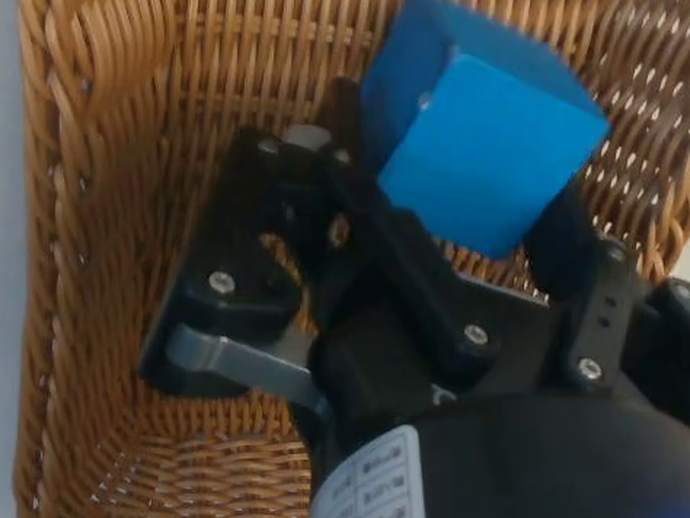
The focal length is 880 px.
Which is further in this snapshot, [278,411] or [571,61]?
[278,411]

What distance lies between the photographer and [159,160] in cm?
28.1

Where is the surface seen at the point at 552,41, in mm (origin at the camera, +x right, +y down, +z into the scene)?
(63, -66, 274)

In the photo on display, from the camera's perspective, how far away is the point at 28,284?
251 mm

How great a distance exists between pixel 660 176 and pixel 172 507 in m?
0.22

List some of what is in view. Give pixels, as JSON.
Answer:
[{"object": "cube", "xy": [479, 121]}]

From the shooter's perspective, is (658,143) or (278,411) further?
(278,411)

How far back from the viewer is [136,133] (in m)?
0.26

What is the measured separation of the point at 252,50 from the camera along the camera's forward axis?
0.874 ft

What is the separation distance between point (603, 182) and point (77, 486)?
0.696ft

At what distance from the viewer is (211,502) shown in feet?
1.15

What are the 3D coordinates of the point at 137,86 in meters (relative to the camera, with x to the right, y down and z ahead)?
(-0.059, -0.049, 0.252)

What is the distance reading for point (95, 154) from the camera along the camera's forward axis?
0.24 metres

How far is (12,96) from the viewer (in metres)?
0.28

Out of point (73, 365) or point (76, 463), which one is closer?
point (73, 365)

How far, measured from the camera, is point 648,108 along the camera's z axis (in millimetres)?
262

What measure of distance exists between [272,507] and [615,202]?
181 mm

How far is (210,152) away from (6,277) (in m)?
0.10
